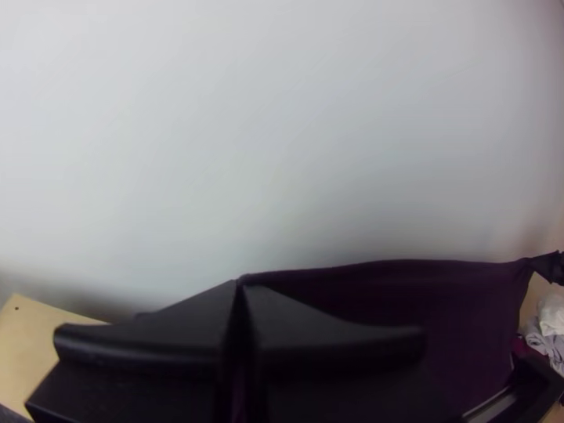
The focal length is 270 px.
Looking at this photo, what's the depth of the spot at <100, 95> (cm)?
28.2 cm.

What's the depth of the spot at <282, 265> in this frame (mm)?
435 mm.

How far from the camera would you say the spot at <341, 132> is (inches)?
14.4 in.

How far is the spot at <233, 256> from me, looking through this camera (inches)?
16.2 in.

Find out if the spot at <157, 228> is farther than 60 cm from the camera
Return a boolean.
False

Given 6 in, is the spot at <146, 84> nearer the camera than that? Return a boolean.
False

